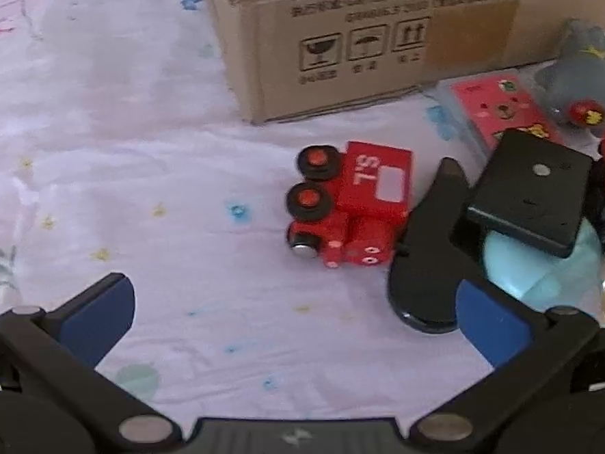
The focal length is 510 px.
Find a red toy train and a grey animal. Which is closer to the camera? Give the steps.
Red toy train: pixel (348, 210), depth: about 19.9 cm
Grey animal: pixel (584, 89), depth: about 23.3 cm
Compare the depths: 19.9 < 23.3
Closer to the camera: red toy train
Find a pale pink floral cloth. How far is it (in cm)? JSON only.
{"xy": [37, 129], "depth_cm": 25.4}
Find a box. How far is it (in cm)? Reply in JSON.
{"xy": [326, 18], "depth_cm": 21.8}
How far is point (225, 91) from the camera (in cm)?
27.6
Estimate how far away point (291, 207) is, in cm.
19.8
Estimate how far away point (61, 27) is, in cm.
31.6
